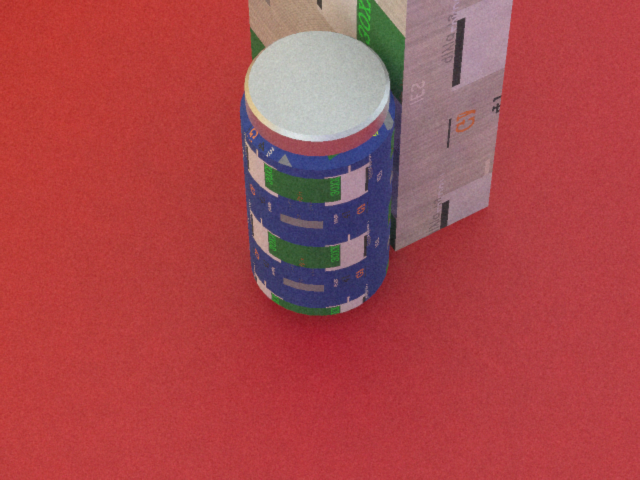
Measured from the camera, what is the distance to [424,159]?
2.910 feet

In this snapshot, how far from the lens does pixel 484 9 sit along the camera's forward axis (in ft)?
2.68

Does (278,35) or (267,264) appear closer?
(267,264)

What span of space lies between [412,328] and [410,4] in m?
0.20

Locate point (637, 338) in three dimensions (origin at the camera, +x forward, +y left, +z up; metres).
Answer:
(0.908, -0.169, -0.052)

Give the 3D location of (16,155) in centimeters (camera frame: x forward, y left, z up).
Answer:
(98.4, 17.5, 4.9)

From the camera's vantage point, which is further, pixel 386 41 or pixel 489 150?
pixel 489 150

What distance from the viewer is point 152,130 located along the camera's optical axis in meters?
0.99

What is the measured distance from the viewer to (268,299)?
0.92 metres

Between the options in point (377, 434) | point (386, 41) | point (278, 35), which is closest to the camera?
point (386, 41)

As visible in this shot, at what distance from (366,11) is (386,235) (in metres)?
0.13

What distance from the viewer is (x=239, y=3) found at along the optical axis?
1.05m

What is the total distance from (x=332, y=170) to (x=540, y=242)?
7.16 inches

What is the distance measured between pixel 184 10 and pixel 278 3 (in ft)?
0.42

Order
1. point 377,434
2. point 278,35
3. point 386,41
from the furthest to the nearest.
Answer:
point 278,35 > point 377,434 > point 386,41

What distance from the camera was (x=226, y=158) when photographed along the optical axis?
0.98 metres

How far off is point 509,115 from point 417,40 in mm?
203

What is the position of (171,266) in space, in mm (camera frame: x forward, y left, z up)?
(937, 82, -15)

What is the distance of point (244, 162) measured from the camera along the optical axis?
0.85 metres

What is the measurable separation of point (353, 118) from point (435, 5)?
0.07m

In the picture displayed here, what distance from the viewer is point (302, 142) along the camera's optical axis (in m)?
0.80

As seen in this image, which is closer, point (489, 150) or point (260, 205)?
point (260, 205)

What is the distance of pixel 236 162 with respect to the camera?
979 millimetres
